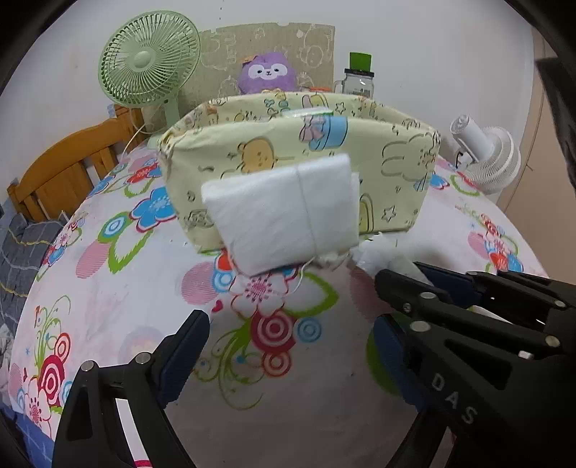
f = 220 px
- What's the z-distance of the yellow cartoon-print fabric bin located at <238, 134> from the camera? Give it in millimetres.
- Maybe 105 millimetres.
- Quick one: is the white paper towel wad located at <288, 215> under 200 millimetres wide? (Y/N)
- Y
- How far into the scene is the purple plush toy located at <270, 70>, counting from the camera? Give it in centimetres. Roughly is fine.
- Roughly 39 centimetres.
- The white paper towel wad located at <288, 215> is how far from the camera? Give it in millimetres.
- Its depth is about 123 millimetres.
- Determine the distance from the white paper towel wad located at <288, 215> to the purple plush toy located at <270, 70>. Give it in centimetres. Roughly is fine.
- The distance is about 48 centimetres.
